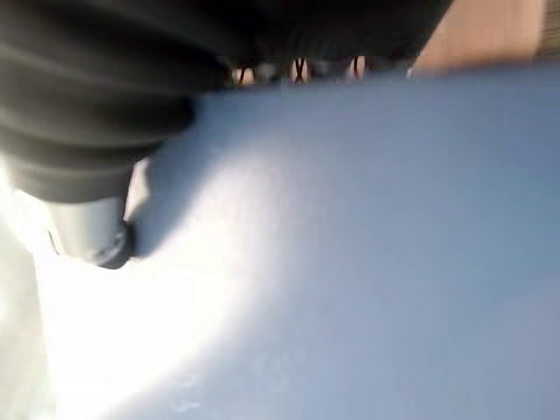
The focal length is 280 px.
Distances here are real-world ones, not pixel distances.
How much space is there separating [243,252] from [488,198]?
0.247ft

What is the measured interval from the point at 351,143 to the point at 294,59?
4.0 centimetres

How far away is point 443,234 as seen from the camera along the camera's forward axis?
0.080 m

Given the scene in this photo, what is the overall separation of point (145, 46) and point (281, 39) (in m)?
0.047

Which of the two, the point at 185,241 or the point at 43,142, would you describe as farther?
the point at 185,241

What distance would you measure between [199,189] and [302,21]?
6.4 centimetres

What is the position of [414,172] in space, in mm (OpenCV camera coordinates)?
(42, -15, 80)

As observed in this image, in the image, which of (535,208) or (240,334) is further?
(240,334)

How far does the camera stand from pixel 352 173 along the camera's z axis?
0.279 feet

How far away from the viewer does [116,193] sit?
0.288 feet

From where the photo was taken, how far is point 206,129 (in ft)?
0.317

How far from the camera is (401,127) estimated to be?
7.9cm

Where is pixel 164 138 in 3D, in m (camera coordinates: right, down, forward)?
(-0.030, -0.025, 0.080)

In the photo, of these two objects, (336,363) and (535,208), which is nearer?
(535,208)

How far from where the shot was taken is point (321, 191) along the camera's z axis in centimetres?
8.9

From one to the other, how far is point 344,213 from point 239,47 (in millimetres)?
55

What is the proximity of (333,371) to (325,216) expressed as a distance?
56 millimetres

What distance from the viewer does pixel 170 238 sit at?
0.110 meters

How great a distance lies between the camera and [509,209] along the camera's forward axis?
0.074 metres

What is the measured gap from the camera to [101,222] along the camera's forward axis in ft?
0.307

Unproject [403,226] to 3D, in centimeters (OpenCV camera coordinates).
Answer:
(4.1, 0.1, 8.3)
